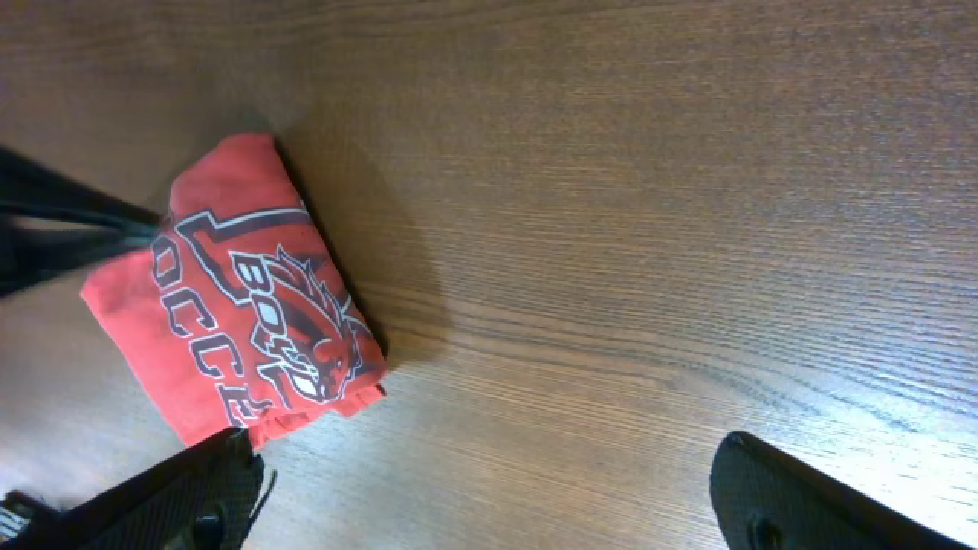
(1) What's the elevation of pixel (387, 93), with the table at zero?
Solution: 0.000 meters
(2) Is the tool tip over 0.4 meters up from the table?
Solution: No
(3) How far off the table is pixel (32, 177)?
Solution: 0.116 meters
